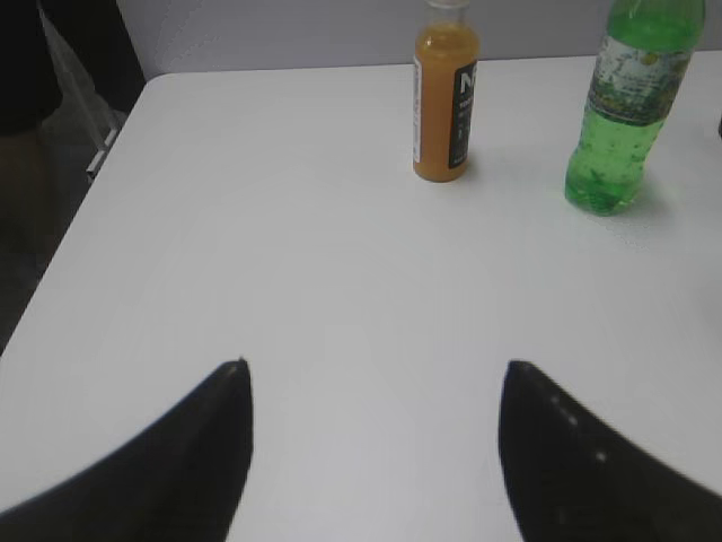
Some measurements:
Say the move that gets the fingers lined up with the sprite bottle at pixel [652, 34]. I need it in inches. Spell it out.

seven inches right, three inches up

